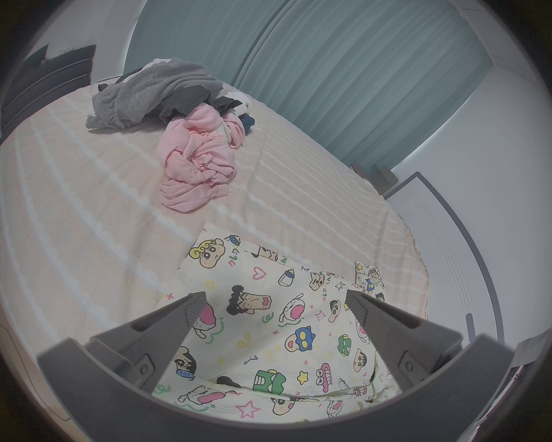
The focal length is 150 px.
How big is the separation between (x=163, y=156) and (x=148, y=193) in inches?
2.57

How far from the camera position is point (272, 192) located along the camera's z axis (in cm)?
37.0

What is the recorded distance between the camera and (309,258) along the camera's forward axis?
12.05 inches

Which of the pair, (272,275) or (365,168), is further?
(365,168)

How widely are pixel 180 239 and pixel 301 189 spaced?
0.369 m

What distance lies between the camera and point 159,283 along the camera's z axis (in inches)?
5.80

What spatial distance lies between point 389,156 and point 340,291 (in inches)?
66.34

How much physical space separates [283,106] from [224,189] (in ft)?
4.136

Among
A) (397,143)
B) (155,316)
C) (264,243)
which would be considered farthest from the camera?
(397,143)

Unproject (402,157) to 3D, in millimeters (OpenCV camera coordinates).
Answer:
(1380, -692, 1234)

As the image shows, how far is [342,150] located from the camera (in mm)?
1326

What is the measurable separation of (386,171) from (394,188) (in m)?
0.253

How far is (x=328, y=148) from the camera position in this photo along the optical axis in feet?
4.368

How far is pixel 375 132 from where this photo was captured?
113.5 cm

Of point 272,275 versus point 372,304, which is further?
point 272,275

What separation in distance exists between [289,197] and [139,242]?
1.118ft

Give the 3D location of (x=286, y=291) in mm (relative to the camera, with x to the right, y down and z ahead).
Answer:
(18, 117, 233)

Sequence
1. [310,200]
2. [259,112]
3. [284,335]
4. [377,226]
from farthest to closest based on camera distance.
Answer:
[259,112], [377,226], [310,200], [284,335]

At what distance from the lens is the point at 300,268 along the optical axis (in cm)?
27.2

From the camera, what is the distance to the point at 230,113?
1.078 ft

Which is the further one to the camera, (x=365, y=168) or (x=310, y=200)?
(x=365, y=168)

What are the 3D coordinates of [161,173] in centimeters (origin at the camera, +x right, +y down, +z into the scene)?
(-20.8, -8.7, 22.4)

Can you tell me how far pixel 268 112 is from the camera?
834 mm
